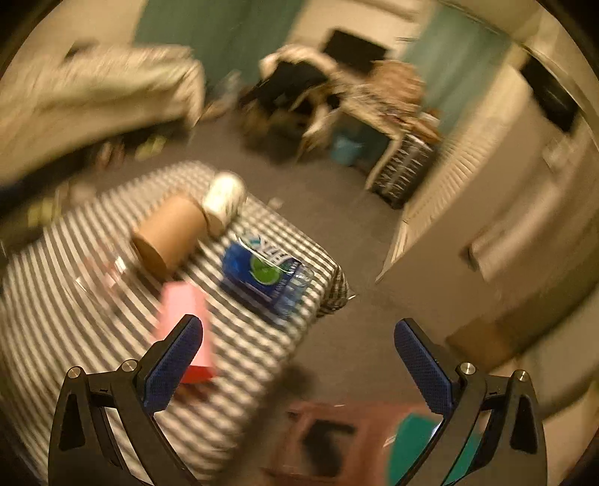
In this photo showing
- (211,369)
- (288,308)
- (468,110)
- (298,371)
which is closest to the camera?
(211,369)

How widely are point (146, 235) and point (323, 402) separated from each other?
806 mm

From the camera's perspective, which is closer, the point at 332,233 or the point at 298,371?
the point at 298,371

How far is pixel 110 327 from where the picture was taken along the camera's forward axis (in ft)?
0.63

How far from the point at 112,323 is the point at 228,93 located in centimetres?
279.1

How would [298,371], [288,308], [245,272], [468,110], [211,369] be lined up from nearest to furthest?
[211,369]
[245,272]
[288,308]
[298,371]
[468,110]

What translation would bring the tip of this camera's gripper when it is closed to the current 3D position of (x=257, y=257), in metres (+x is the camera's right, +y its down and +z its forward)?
(-0.051, -0.029, 0.145)

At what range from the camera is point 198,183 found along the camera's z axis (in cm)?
41.9

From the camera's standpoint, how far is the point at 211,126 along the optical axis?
1.81m

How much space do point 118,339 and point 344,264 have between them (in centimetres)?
117.1

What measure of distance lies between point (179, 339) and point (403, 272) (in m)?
1.22

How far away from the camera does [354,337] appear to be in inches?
38.09

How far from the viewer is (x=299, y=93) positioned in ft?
4.13

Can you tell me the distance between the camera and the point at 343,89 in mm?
1932

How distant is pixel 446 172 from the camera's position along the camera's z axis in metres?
1.39

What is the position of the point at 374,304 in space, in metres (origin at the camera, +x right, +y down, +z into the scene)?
(0.400, 0.282, 1.156)

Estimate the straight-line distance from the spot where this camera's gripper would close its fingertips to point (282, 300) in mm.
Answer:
154

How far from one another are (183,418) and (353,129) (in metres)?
2.66

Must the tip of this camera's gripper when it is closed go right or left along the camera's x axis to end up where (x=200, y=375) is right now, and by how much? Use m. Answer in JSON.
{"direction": "left", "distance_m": 0.095}

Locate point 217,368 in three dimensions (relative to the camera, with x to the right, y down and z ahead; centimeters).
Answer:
(-9.1, 13.1, 22.3)

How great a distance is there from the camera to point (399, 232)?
1606mm

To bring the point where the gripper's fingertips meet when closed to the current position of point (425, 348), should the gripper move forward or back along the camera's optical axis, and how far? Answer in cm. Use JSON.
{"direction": "back", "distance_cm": 5.1}

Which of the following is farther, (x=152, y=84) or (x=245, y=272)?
(x=152, y=84)

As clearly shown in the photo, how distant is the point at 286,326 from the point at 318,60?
1706 mm

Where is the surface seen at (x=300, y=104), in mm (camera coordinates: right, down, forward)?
(13, -1107, 1485)

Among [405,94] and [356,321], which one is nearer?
[356,321]

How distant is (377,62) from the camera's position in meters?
1.73
